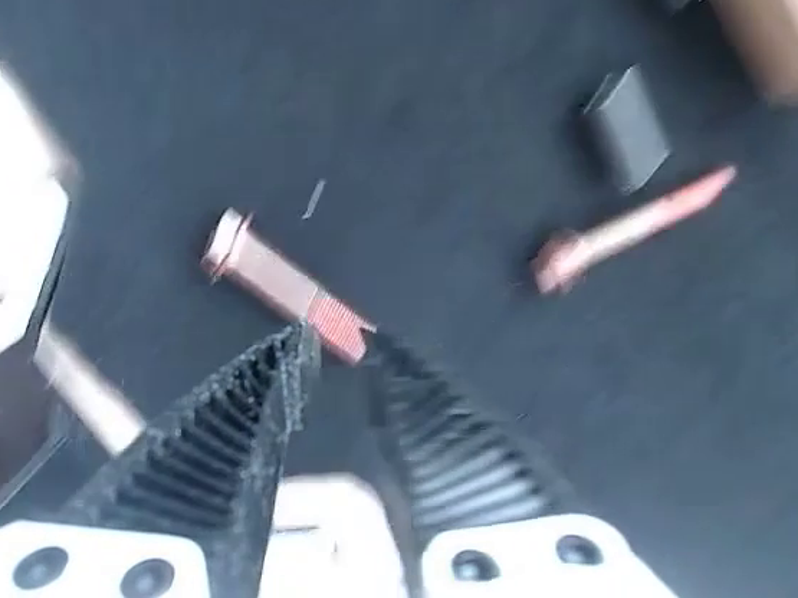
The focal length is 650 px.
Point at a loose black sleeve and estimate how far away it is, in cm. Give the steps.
Pixel: (624, 124)
Opposite edges: (606, 77), (646, 182)
Apparent span = √((646 − 606)² + (182 − 77)²) = 112 px
Real span ≈ 4.4 cm
Distance from the camera = focal length × real span / apparent span = 650 × 4.4 / 112 = 25.5 cm
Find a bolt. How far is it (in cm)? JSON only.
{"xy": [282, 285], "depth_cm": 26.6}
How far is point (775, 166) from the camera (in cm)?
25.3
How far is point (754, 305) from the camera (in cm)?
26.3
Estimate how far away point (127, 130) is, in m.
0.259
